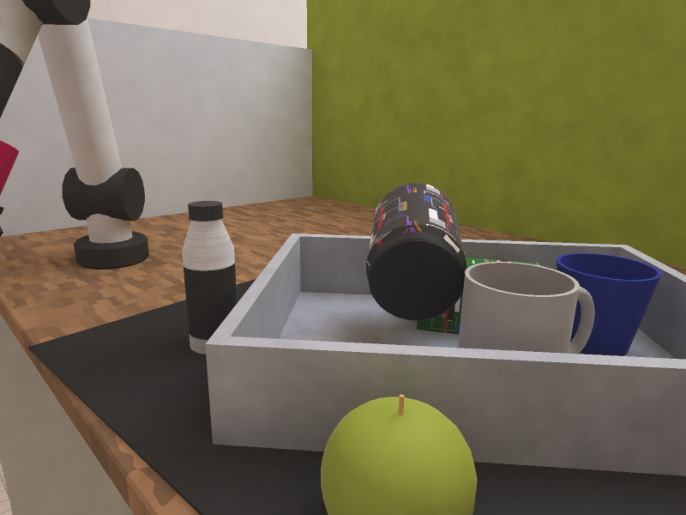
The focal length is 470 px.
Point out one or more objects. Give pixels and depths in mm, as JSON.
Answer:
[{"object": "jar", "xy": [416, 253], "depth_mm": 371}, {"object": "bottle", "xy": [207, 272], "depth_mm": 420}, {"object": "cup", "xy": [611, 298], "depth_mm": 415}]

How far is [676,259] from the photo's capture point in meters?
0.747

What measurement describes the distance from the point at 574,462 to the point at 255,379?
0.695ft

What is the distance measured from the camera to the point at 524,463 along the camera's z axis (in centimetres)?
30.6

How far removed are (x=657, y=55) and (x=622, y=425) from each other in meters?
0.662

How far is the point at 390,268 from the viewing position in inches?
14.95

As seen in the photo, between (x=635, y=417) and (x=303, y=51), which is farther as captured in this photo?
(x=303, y=51)

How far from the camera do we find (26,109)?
0.845 meters

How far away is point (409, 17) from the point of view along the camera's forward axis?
3.329 ft

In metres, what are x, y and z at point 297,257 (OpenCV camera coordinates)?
(-0.054, -0.001, 0.565)

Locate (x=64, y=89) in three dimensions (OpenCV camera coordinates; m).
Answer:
(-0.353, -0.213, 0.600)

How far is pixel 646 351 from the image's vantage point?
455mm

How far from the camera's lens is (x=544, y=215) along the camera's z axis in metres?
0.886

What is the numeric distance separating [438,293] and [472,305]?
0.145 feet

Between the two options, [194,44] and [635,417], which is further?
[194,44]

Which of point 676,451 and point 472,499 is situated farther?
point 676,451

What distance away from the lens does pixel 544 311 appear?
1.038 ft

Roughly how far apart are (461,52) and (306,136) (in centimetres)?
49.4
